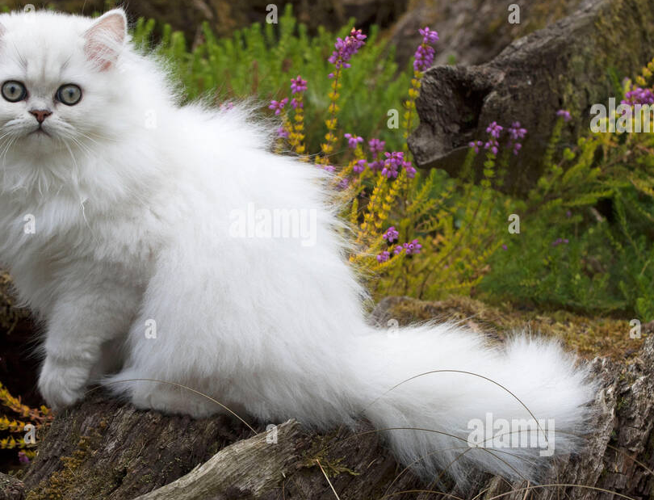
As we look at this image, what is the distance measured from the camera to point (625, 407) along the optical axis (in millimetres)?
2927

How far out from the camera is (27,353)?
4.32m

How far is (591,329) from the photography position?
3759 millimetres

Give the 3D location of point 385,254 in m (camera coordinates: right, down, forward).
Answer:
(0.24, 0.02, 3.47)

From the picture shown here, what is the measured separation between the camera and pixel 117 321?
2.82 meters

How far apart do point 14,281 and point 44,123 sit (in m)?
0.71

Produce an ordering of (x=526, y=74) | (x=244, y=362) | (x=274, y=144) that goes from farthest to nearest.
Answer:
(x=526, y=74)
(x=274, y=144)
(x=244, y=362)

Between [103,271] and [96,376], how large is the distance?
0.48 m

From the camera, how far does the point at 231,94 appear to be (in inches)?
198

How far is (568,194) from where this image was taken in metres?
4.43

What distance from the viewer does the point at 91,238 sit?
271 cm

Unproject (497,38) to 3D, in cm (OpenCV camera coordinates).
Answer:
(131, -163, 665)

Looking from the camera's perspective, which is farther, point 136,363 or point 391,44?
point 391,44

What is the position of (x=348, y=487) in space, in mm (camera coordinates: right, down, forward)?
(66, 740, 2630)

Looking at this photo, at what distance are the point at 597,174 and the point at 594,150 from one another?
12 centimetres

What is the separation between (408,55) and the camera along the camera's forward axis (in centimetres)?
723

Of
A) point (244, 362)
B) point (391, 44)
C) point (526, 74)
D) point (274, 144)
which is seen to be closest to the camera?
point (244, 362)

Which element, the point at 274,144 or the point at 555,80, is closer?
the point at 274,144

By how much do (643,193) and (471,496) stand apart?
289 cm

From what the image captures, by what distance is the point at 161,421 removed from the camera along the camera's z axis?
278 centimetres

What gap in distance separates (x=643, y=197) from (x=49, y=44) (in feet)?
11.8

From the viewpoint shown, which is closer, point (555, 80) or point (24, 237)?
point (24, 237)

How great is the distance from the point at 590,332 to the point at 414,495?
55.5 inches
